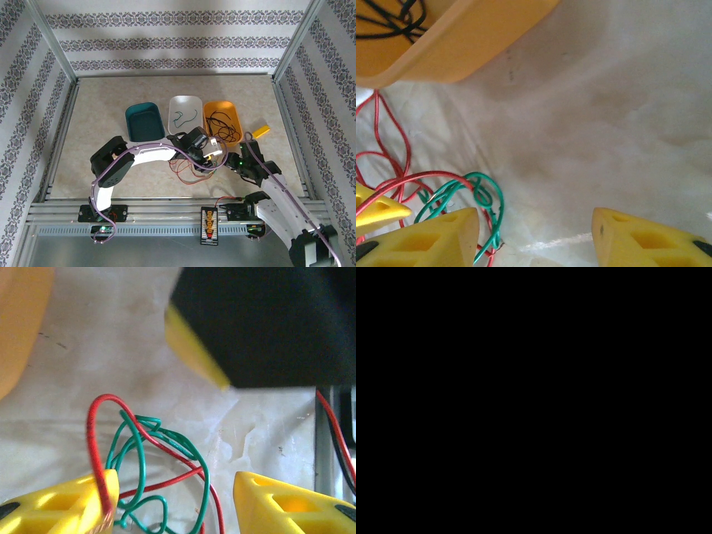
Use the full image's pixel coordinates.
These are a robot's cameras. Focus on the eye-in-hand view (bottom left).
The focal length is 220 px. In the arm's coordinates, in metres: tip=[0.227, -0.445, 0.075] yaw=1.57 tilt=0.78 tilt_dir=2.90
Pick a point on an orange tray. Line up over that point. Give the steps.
Orange tray: pixel (17, 322)
Spot straight below the gripper: (155, 477)
Error right in the image ~ -0.100 m
Error up in the image ~ 0.099 m
Image right, in the arm's axes = (cos(yaw), sin(yaw)) = (cos(1.57), sin(1.57)) = (0.001, 1.000)
Image up, in the arm's axes = (-sin(yaw), cos(yaw)) = (-1.000, 0.001)
Move = error right * image right + error up * image up = -0.100 * (0.001, 1.000) + 0.099 * (-1.000, 0.001) = (-0.099, -0.100) m
Target = tip + move = (0.227, -0.445) + (-0.099, -0.100) = (0.128, -0.545) m
Length of the move = sqrt((-0.099)**2 + (-0.100)**2) = 0.141 m
Lined up before the move (within 0.02 m)? 0.141 >= 0.02, so no
